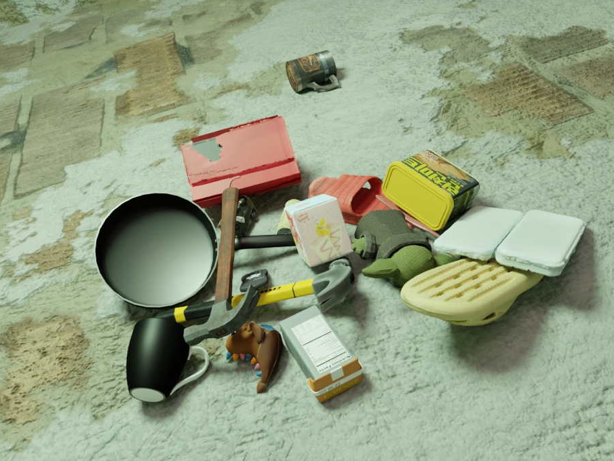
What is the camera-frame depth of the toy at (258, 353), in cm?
90.0
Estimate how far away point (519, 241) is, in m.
0.935
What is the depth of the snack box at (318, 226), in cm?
102.4
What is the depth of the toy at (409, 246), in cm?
98.0
